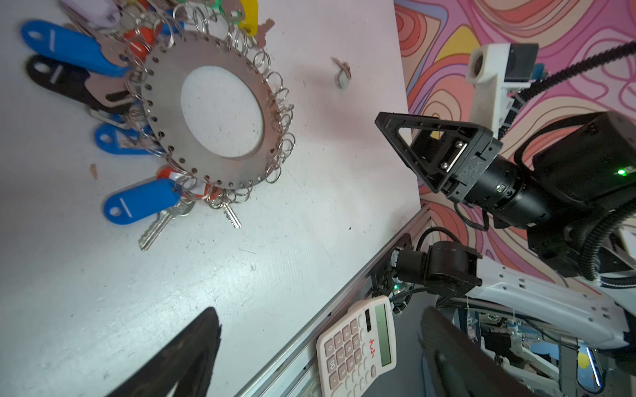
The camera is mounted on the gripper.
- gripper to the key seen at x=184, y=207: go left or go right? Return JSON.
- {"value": "left"}
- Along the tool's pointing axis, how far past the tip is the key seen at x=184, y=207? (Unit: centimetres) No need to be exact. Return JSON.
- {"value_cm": 10}
